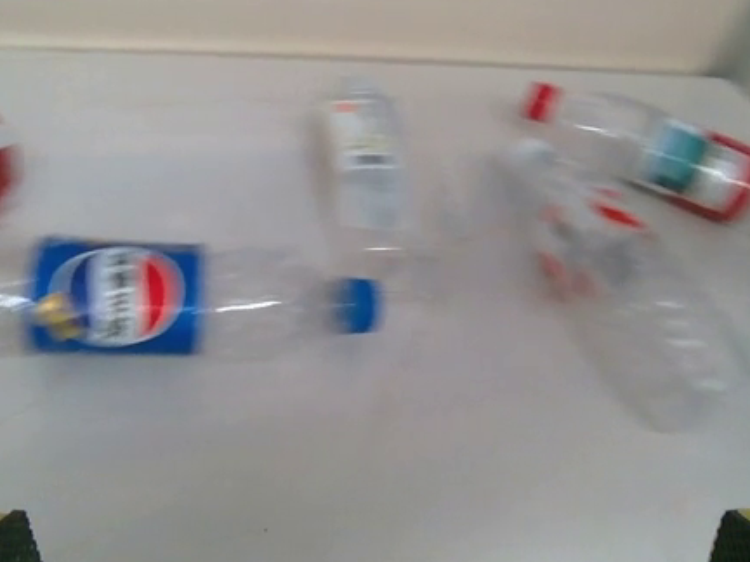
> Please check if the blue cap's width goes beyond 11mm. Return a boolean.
True
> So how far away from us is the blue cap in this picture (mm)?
358
